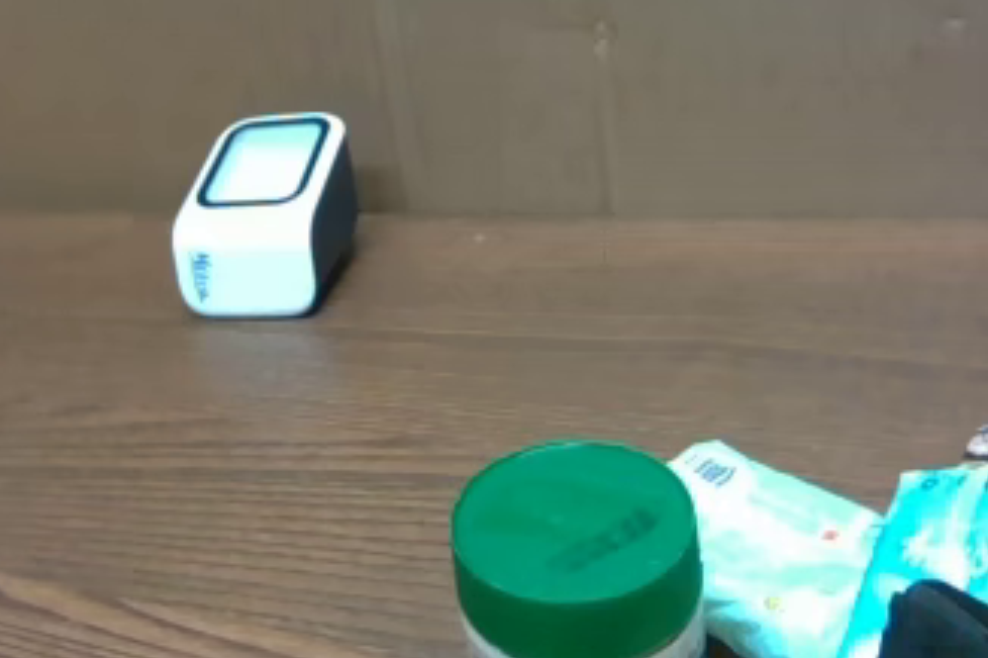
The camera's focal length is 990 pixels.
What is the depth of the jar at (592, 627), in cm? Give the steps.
Physical size ~ 6.0 cm
Opposite edges: (470, 644), (702, 613)
Apparent size = sqrt((702 - 470)**2 + (644 - 613)**2) = 234 px
Distance from the camera = focal length * physical size / apparent size = 990 * 6.0 / 234 = 25.4 cm
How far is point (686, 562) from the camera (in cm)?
24.7
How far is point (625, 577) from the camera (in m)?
0.239
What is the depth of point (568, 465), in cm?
27.8
